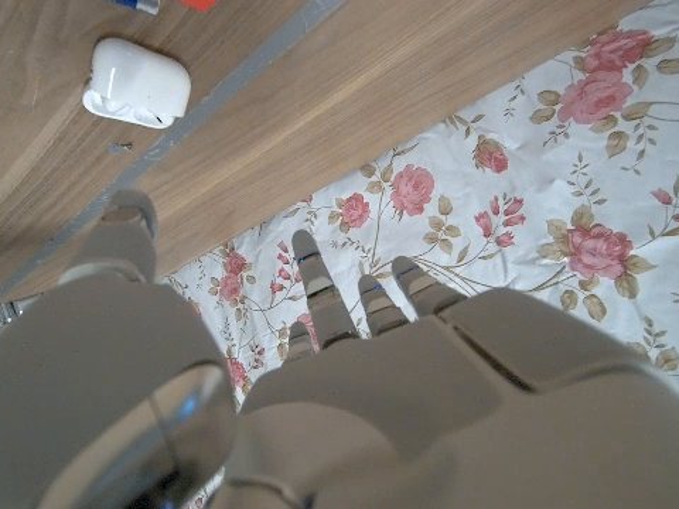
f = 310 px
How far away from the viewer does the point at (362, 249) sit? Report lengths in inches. Roughly 19.6 inches.
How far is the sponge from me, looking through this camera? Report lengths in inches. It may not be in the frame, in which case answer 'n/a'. n/a
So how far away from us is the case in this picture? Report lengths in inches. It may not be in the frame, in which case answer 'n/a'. Roughly 7.3 inches.
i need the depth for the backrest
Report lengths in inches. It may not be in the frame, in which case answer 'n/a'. n/a
